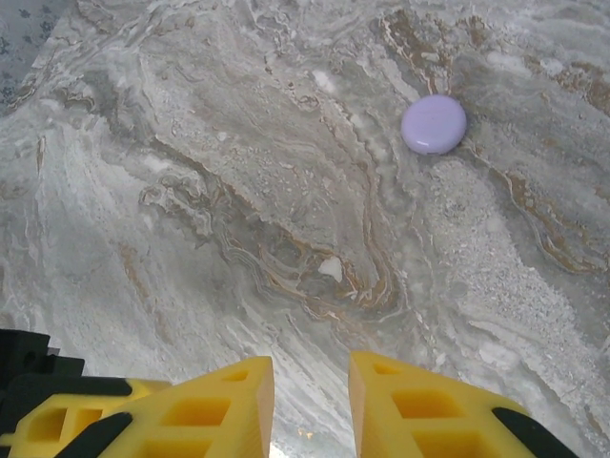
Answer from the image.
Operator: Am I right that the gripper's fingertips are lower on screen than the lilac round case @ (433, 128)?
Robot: Yes.
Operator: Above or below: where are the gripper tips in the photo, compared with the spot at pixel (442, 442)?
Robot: Above.
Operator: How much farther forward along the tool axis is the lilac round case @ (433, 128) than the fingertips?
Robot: ~22.5 cm.
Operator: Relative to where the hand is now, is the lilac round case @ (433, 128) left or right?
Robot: Right.
